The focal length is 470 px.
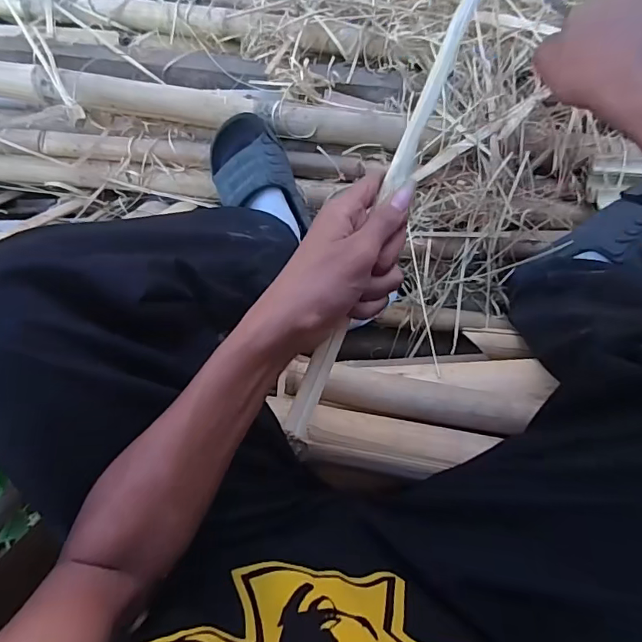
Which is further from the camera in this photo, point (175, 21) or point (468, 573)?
point (175, 21)

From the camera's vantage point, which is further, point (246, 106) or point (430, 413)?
point (246, 106)

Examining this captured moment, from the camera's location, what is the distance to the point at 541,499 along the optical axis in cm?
39.3

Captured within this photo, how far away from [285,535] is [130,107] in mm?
625

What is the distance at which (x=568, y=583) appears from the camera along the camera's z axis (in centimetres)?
36.8

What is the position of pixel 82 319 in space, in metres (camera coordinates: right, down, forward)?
(-0.156, -0.003, 0.302)

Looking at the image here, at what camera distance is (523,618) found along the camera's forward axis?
0.382m

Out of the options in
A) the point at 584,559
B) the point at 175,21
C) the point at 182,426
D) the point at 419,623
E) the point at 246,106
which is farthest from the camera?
the point at 175,21

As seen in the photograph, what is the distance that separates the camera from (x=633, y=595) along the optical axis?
338mm

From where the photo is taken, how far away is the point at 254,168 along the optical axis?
0.638 m

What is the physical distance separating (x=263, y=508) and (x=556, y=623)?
0.240 meters

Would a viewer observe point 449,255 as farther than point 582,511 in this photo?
Yes

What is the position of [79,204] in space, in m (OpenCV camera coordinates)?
(-0.378, -0.185, 0.704)

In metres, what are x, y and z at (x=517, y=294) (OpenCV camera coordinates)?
(0.275, -0.042, 0.681)

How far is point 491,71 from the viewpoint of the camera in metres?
0.648

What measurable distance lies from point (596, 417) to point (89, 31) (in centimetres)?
92.0

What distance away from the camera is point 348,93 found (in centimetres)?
70.4

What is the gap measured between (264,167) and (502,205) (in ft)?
1.101

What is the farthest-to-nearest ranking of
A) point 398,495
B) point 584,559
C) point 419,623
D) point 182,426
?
1. point 398,495
2. point 419,623
3. point 584,559
4. point 182,426

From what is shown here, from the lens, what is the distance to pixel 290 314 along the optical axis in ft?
0.968

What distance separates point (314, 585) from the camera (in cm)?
31.1

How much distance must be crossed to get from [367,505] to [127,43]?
818 mm

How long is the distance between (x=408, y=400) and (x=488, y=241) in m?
0.300
